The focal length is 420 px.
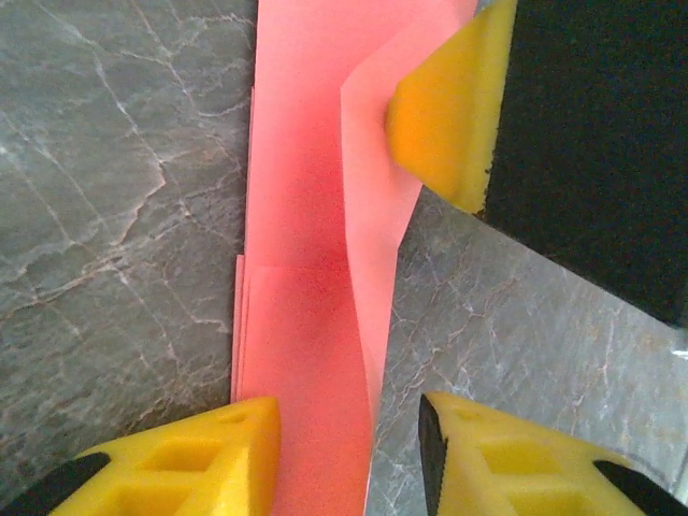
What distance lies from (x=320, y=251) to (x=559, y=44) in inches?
2.66

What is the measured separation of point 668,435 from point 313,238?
14.82 inches

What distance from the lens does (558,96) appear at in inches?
2.45

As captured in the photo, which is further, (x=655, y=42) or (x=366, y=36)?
(x=366, y=36)

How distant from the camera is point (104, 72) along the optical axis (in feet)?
0.268

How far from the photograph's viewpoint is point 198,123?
0.094 meters

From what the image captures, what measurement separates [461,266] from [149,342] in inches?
4.39

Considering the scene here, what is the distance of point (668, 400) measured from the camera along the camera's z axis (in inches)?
13.35

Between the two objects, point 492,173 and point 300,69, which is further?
point 300,69

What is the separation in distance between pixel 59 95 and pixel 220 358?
60 mm

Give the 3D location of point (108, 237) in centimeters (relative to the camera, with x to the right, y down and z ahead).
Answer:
(-4.4, -0.4, 8.1)

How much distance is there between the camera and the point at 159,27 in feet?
0.293

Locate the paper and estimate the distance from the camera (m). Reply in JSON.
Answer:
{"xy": [302, 215], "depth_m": 0.107}

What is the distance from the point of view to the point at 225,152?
3.84 inches

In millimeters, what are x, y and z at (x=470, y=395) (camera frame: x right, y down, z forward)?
(49, 51, 156)

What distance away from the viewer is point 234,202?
0.323ft

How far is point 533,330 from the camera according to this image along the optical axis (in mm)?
192

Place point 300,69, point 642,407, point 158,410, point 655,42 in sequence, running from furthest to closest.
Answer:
point 642,407 → point 300,69 → point 158,410 → point 655,42
